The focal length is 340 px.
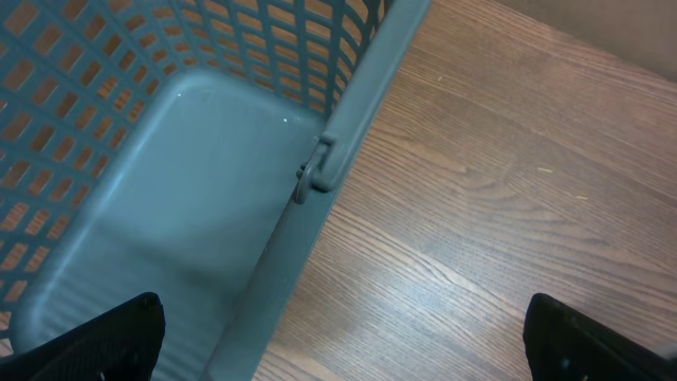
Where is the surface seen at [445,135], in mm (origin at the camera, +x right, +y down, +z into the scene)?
(135, -72, 442)

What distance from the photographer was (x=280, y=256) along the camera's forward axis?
0.13m

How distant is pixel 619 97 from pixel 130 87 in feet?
2.00

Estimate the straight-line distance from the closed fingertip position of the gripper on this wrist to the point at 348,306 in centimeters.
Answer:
30.7

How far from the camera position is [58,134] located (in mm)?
315

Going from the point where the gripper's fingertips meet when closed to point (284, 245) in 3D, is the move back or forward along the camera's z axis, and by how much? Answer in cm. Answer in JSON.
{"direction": "forward", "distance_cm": 3.6}

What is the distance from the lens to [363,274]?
1.300 ft

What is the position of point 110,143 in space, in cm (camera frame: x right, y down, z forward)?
(-25.3, -5.4, 37.4)

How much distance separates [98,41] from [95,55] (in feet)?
0.04

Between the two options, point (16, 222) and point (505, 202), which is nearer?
point (16, 222)

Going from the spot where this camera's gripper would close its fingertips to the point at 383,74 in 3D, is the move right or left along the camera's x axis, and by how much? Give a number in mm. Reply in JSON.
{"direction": "right", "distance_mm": 19}

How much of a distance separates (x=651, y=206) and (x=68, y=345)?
22.12 inches

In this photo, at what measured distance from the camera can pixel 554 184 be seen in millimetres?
427

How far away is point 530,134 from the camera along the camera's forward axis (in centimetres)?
44.4

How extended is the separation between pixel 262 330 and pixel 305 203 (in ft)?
0.16

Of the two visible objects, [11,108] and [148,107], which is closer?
[11,108]

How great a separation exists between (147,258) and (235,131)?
0.566 ft

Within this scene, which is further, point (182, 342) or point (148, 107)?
point (148, 107)

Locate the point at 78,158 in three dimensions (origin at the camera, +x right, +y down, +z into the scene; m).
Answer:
(-0.265, -0.034, 0.344)

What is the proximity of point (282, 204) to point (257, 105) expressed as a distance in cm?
12.9

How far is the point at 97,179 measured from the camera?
0.38m

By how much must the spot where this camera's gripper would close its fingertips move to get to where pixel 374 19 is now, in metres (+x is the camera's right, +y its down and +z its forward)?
(0.023, -0.147, 0.129)

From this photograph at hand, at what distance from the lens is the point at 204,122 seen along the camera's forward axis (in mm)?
414

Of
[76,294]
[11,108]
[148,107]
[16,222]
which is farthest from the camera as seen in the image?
[148,107]

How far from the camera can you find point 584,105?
45.5 cm

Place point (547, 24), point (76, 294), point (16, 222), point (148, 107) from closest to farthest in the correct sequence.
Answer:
point (16, 222), point (76, 294), point (148, 107), point (547, 24)

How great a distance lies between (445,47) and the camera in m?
0.48
